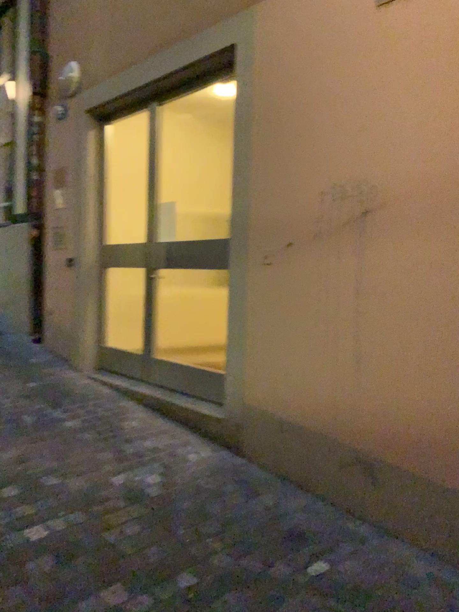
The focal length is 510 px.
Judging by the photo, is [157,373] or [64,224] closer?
[157,373]

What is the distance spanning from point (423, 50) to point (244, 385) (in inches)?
73.2

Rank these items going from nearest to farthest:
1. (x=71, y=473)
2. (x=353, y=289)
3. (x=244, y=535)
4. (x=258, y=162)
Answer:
(x=244, y=535) → (x=353, y=289) → (x=71, y=473) → (x=258, y=162)

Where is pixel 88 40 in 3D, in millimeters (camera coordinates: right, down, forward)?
(-1170, -2160, 4258)

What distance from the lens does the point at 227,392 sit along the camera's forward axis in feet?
9.52

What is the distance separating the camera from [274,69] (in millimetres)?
2818

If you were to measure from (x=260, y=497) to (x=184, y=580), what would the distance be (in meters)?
0.72

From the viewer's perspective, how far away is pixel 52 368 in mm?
4340

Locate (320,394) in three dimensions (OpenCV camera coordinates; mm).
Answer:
(461, 478, 2561)

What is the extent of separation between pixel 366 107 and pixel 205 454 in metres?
2.03

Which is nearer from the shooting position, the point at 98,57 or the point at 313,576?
the point at 313,576

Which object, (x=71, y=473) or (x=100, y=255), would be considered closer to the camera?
(x=71, y=473)

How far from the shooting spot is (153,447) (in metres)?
2.96

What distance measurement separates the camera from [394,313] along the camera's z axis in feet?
7.49

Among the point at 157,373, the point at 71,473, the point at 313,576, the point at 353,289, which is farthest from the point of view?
the point at 157,373

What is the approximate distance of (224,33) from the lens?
3203mm

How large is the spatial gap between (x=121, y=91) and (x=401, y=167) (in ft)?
8.68

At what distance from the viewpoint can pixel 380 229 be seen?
2328 mm

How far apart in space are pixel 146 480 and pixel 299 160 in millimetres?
1813

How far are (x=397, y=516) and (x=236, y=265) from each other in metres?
1.50

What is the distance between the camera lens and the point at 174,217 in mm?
3818

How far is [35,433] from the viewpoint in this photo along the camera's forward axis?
9.96ft

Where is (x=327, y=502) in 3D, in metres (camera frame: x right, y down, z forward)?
(0.48, 0.99, 2.50)
